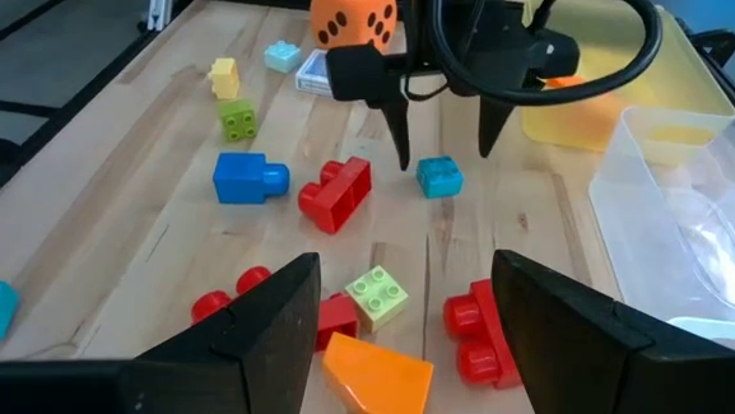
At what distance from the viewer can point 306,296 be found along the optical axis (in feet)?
0.29

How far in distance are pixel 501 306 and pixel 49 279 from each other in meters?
0.33

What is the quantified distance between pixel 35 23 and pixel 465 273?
331.6cm

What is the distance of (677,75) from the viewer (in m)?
0.47

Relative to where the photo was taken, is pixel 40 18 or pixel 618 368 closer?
pixel 618 368

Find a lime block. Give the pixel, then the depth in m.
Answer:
(376, 294), 0.282 m

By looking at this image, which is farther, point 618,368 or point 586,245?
point 586,245

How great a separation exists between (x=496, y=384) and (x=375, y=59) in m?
0.23

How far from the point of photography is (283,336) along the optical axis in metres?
0.07

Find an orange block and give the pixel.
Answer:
(378,380)

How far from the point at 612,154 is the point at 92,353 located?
0.42m

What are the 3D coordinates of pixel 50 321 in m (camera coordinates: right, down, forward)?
(-0.213, 0.077, 0.279)

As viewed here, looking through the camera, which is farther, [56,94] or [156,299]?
[56,94]

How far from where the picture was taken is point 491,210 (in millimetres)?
367

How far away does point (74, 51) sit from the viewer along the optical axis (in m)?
2.38

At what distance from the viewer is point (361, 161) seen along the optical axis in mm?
354

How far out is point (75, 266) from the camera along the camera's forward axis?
1.008 feet

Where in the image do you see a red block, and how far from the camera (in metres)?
(334, 191), 0.328 metres

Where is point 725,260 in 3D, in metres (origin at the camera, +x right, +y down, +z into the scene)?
(0.306, 0.046, 0.342)

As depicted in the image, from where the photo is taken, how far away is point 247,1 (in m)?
0.63
